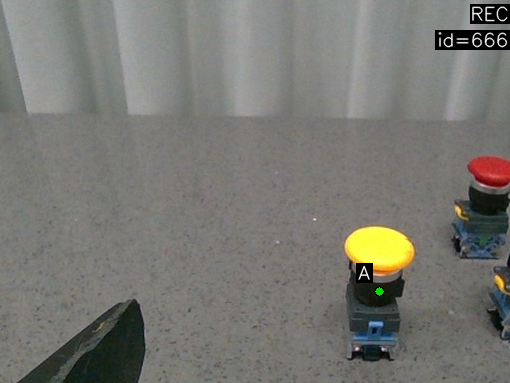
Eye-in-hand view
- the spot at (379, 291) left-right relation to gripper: right
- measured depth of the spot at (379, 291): 265 mm
